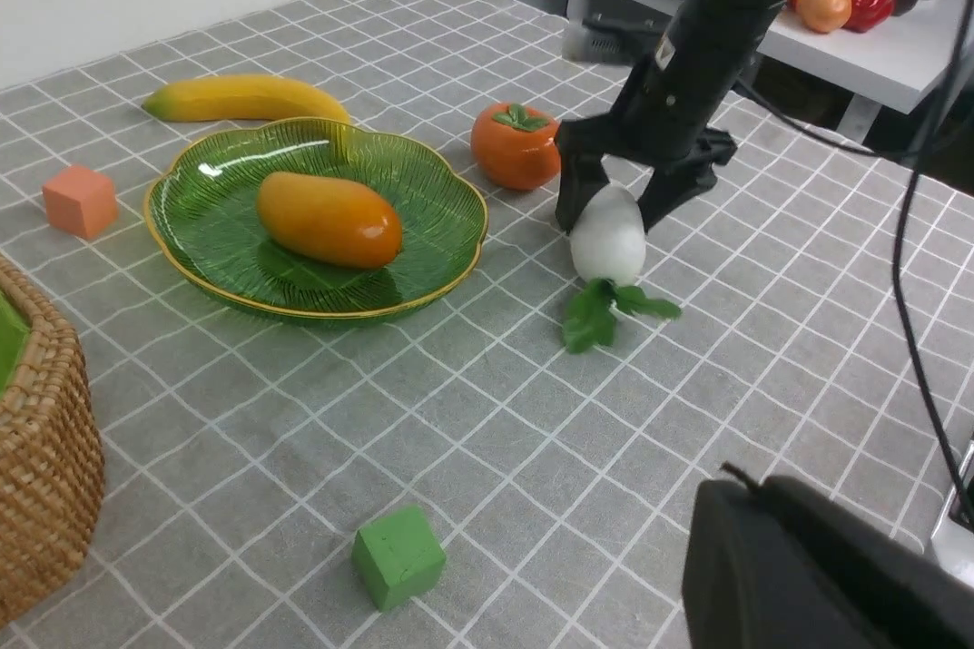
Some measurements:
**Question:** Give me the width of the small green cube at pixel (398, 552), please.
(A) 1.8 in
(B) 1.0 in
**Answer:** A

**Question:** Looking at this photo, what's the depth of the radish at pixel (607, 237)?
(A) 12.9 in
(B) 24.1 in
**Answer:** B

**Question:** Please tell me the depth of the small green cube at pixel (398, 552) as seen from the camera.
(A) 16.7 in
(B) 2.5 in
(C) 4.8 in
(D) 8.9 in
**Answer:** A

